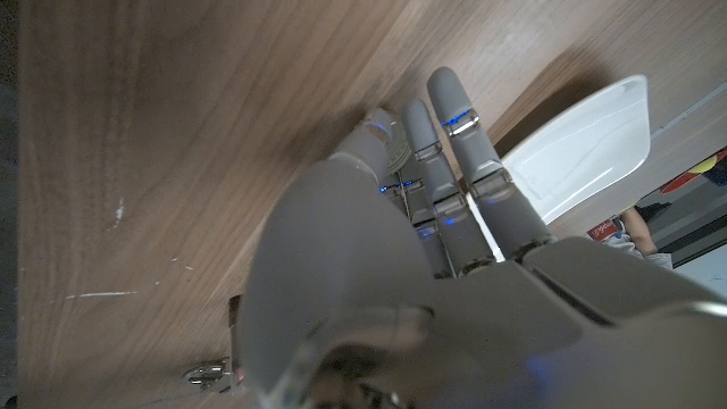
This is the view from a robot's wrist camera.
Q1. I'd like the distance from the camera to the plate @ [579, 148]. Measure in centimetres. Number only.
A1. 23.5

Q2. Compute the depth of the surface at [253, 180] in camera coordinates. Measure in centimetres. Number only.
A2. 15.4

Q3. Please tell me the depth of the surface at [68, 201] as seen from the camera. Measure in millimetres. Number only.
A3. 126

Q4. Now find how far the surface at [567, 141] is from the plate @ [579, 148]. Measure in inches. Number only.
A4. 1.0

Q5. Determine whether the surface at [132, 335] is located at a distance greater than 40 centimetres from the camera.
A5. No

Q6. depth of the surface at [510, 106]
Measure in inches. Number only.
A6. 7.2

